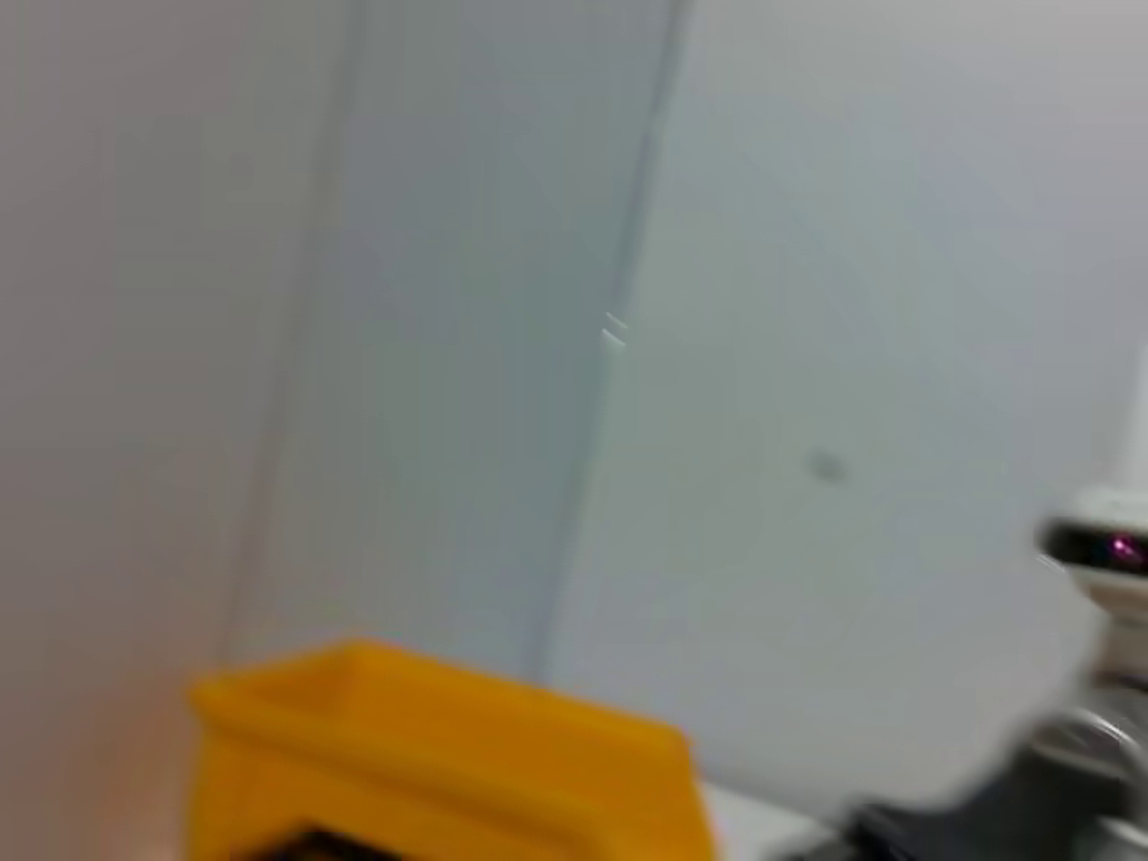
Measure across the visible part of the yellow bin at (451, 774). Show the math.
Real size ≈ 22.1 cm
Edges: (200, 751), (687, 751)
Size in pixels = 687 − 200 = 487 px
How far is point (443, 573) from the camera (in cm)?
75.2
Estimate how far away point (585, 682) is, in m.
0.918
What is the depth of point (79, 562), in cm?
46.7
